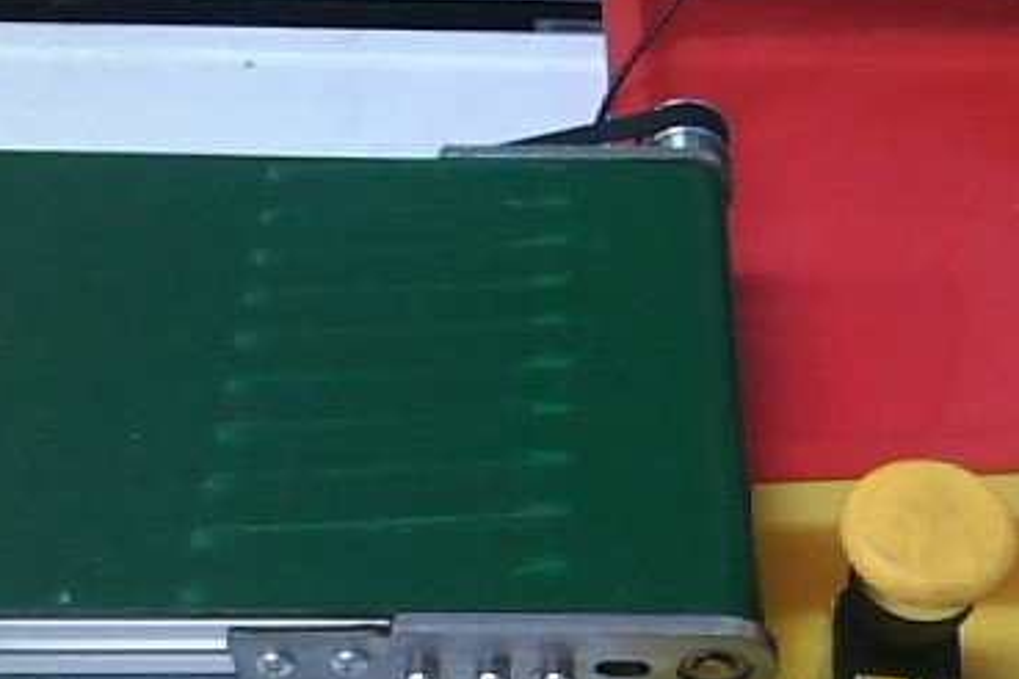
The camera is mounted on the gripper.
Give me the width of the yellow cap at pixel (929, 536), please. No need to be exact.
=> 4 cm
